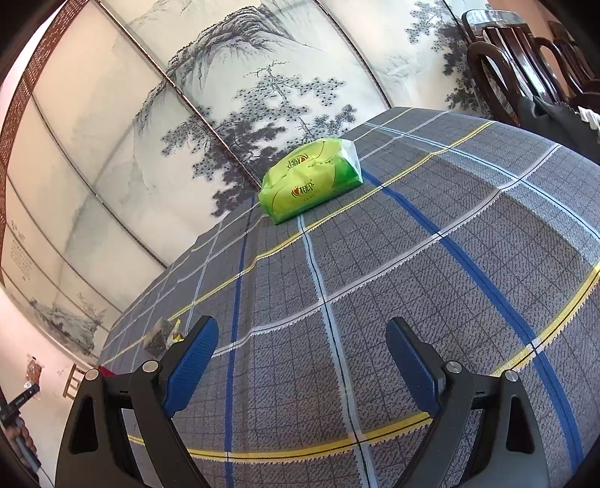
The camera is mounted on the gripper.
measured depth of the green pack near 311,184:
27 centimetres
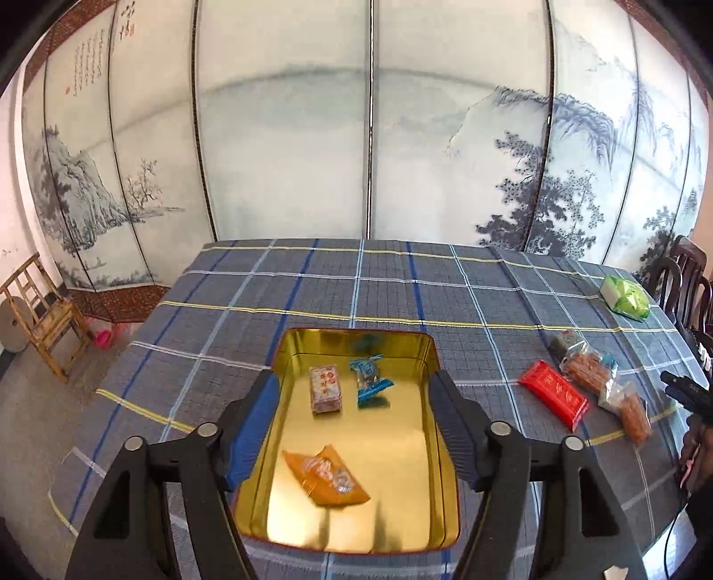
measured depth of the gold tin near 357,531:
18 centimetres
